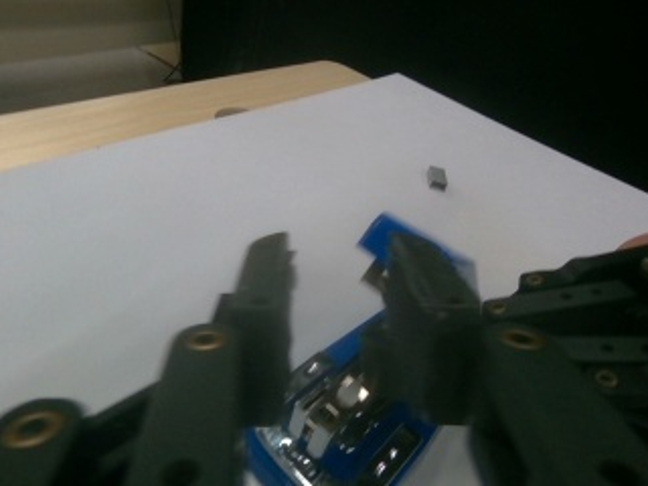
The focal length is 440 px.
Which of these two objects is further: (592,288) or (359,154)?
(359,154)

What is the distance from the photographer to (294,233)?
26.9 cm

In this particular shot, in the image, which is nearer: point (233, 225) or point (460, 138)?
point (233, 225)

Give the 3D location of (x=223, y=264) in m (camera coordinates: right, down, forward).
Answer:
(-0.054, 0.011, 0.234)

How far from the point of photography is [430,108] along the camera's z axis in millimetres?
489

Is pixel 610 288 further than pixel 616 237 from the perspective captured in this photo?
No

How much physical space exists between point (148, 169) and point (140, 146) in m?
0.027

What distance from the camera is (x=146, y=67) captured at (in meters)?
1.468

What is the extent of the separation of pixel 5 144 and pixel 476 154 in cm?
39.1

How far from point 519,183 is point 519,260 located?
4.73 inches

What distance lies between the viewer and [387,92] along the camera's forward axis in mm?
496

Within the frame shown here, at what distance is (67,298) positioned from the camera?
19.1 centimetres

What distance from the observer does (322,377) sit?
0.170 m

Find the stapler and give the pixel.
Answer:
(418, 252)

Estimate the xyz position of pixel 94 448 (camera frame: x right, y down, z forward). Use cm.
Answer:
(-3.2, 2.9, 5.9)

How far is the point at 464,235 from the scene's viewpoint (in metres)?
0.315

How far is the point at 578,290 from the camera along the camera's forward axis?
0.152 meters

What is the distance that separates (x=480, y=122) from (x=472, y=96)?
320mm
